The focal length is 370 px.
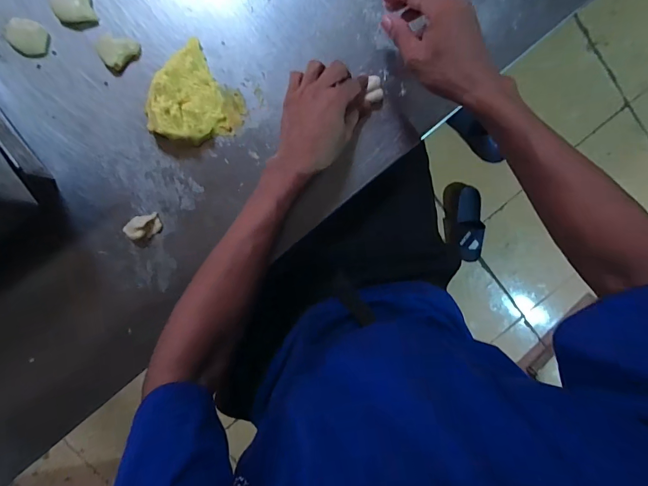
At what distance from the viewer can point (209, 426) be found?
12.55 inches

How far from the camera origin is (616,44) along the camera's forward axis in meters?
1.420

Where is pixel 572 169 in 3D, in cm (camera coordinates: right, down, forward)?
(23.7, -7.0, 35.3)

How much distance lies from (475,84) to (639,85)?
1.649m

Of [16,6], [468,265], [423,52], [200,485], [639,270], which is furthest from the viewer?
[468,265]

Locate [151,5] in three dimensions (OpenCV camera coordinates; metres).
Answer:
(-0.212, -0.291, 0.453)

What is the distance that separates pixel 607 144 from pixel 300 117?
158.8cm

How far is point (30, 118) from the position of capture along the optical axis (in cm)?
45.4

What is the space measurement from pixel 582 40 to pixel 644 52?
0.873 ft

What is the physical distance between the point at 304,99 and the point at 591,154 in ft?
5.112

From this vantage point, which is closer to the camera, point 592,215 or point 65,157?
point 592,215

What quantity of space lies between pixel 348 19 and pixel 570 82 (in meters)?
1.394

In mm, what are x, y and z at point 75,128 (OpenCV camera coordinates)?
(-309, -143, 459)

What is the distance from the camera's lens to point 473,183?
136.4cm

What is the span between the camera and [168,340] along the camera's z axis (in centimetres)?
35.9

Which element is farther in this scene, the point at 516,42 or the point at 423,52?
the point at 516,42

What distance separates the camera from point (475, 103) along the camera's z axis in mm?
373

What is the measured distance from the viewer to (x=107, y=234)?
1.543 feet

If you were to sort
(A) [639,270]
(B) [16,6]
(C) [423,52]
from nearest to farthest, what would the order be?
(A) [639,270]
(C) [423,52]
(B) [16,6]

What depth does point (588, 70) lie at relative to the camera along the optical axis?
4.617 feet

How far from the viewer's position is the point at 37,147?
0.459 metres

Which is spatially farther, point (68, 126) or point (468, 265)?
point (468, 265)

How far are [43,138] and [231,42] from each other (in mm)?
262
